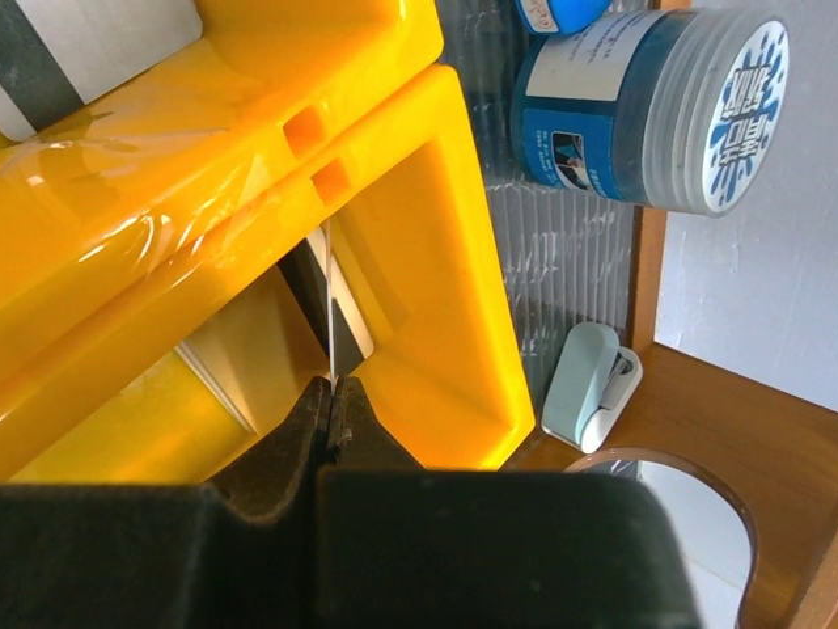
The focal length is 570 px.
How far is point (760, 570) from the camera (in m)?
0.240
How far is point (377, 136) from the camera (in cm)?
10.1
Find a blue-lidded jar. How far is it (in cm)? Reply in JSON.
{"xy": [648, 95], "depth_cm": 17.3}
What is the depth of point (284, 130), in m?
0.096
